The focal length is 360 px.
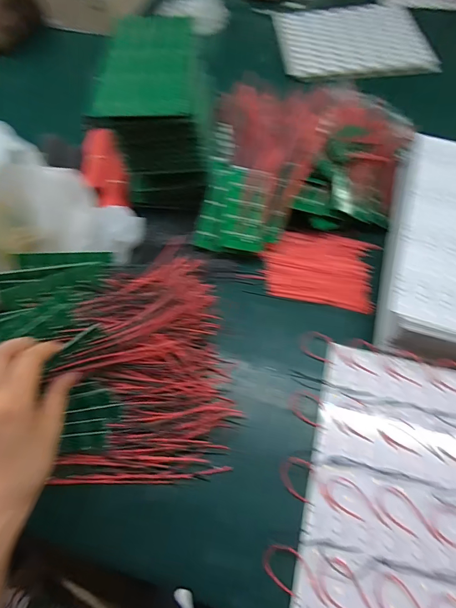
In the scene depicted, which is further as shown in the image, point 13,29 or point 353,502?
point 13,29

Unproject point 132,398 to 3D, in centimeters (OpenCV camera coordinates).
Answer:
(-9.6, 9.4, 35.6)

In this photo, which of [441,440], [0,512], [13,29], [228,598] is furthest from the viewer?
[13,29]

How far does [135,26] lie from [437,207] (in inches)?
16.35

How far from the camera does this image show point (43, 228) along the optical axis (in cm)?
35.7

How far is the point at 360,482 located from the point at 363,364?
0.118 metres

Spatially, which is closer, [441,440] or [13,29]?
[441,440]

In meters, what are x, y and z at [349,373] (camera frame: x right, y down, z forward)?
(0.132, 0.076, 0.386)

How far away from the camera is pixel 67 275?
0.357m

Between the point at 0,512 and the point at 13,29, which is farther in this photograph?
the point at 13,29

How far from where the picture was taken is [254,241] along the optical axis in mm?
437

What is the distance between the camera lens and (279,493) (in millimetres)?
333

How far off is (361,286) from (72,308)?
315 millimetres

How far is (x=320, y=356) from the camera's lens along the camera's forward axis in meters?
0.394

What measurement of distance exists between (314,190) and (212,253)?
15.2cm

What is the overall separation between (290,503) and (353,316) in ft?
0.698

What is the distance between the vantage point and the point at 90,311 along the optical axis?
0.346 meters

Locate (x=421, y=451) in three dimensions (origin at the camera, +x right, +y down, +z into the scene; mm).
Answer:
(188, 144, 346)

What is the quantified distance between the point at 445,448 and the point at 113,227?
418 mm

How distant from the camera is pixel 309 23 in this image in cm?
67.2

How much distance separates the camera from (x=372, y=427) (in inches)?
14.09

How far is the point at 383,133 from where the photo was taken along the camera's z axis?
1.715ft

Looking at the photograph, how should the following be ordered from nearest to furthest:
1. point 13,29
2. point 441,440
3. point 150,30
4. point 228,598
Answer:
1. point 228,598
2. point 441,440
3. point 150,30
4. point 13,29
